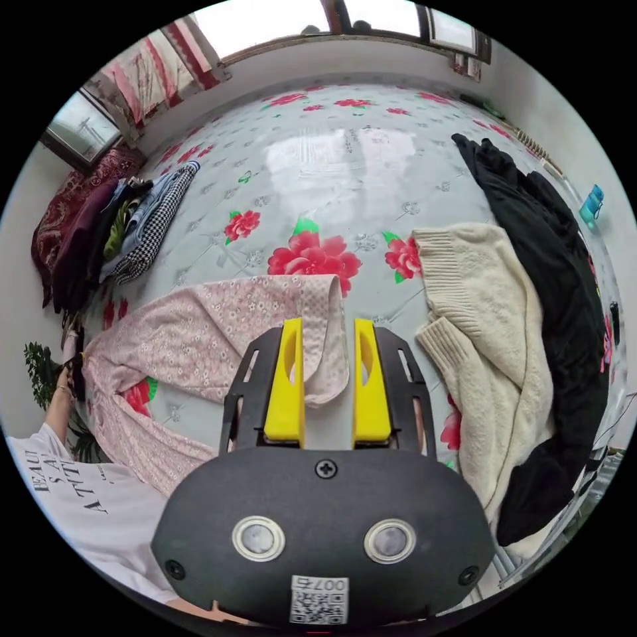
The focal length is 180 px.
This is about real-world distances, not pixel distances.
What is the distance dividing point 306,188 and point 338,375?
0.307m

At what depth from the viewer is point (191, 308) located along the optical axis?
0.254 m

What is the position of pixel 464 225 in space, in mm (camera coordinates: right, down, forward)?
(215, -148, 203)

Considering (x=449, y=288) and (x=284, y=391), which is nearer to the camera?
(x=284, y=391)

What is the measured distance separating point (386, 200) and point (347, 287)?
0.168 meters

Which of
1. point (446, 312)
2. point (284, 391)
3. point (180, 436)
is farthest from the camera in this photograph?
point (180, 436)

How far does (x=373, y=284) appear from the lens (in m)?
0.226

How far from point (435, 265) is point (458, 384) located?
150 millimetres

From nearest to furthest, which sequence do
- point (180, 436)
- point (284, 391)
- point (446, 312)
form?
point (284, 391)
point (446, 312)
point (180, 436)

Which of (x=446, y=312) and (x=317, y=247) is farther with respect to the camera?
(x=317, y=247)

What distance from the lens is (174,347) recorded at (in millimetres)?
254

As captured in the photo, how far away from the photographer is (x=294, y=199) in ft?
0.895

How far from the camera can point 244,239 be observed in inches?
10.75

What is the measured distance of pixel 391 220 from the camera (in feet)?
0.780

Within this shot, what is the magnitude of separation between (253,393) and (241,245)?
0.273m

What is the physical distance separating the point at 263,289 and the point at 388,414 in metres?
0.211

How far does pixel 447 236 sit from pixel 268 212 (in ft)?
0.931

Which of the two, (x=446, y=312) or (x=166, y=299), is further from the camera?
(x=166, y=299)

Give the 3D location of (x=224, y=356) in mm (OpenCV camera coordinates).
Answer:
(-133, 45, 238)

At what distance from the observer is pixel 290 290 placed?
0.220 meters

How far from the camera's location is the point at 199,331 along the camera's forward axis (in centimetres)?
24.9

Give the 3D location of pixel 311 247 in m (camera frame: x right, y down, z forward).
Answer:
(-0.012, -0.109, 0.250)

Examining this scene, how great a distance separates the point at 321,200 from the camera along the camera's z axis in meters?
0.263
